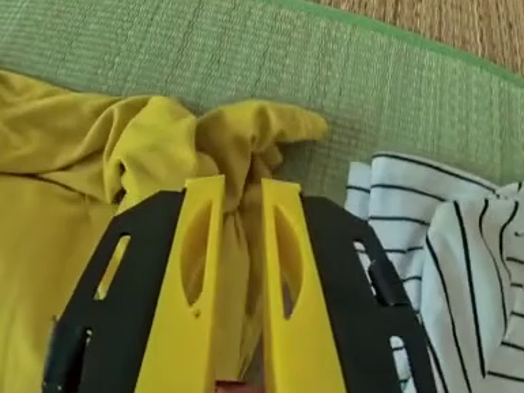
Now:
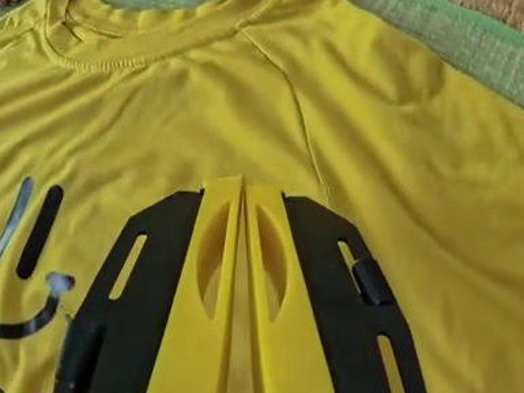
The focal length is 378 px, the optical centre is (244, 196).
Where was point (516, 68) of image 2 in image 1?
out of view
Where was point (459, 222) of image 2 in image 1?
[67, 108]
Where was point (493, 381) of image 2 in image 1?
[100, 207]
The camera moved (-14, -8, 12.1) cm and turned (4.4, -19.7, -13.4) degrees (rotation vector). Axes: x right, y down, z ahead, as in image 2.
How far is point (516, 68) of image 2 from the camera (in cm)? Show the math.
Same point in image 1: out of view, so can't triangulate
Depth by eye ≈ 21.9 cm
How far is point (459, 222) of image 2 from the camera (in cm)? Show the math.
Same point in image 1: (67, 108)
Lens distortion: too large to triangulate
Depth by eye ≈ 19.0 cm
